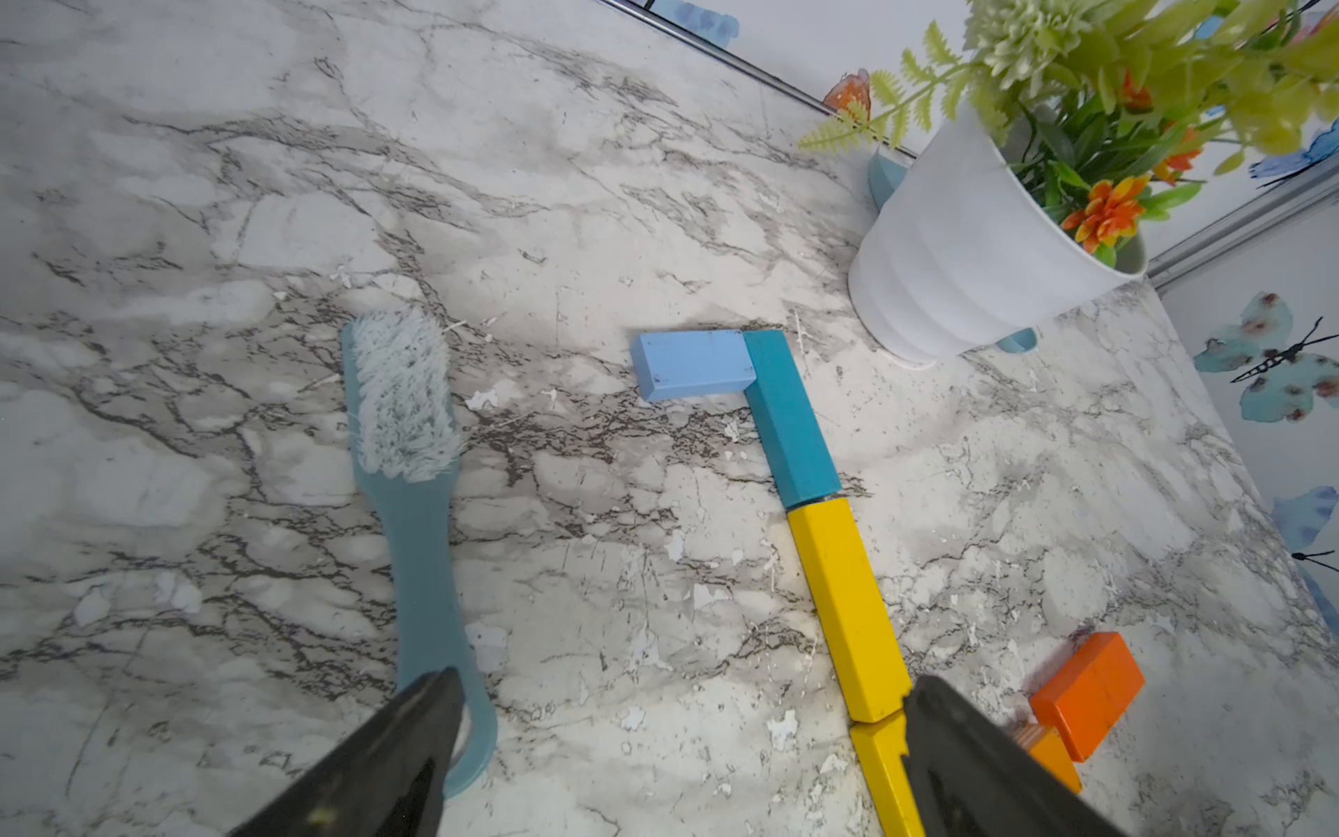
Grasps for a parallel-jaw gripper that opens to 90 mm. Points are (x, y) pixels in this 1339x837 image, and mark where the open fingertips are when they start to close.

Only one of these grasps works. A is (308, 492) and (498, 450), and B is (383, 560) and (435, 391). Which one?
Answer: A

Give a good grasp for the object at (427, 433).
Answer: [[268, 449], [515, 418]]

